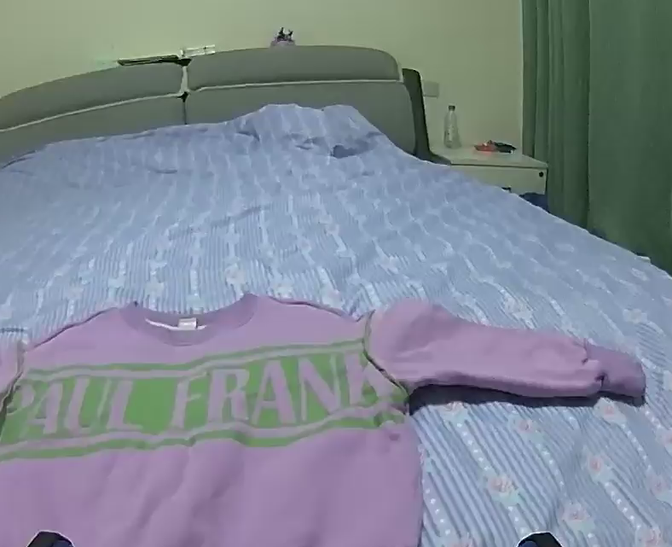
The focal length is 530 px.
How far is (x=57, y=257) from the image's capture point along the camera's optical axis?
0.765 m

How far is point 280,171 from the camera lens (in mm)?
1228

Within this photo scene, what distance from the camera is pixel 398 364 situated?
445 millimetres

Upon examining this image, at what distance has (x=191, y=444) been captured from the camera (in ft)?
1.236

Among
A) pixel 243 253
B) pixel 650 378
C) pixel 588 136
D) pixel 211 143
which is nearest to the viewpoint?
pixel 650 378

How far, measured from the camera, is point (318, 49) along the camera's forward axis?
2085 millimetres

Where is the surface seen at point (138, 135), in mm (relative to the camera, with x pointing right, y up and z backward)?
(-706, 534, -1807)

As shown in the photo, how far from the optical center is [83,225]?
3.066 ft

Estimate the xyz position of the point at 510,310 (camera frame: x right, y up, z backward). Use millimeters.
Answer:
(196, -36, -570)

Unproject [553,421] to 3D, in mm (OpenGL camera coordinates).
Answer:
(183, -116, -401)

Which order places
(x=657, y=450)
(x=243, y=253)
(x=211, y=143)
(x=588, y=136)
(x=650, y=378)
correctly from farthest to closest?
(x=588, y=136) > (x=211, y=143) > (x=243, y=253) > (x=650, y=378) > (x=657, y=450)

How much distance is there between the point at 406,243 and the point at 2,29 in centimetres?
223.1

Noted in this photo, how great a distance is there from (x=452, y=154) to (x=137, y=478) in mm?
2184

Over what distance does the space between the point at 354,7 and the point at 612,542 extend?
2.335m

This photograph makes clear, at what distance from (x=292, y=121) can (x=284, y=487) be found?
140.4 cm

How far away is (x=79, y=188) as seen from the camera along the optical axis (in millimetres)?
1326

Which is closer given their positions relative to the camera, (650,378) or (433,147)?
(650,378)

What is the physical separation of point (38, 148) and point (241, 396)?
6.119ft

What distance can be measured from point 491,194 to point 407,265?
52.8cm

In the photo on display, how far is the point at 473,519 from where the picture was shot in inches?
12.27

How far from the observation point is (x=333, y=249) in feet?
2.411

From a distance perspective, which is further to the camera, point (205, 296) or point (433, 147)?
point (433, 147)

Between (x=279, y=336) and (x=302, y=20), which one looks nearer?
(x=279, y=336)
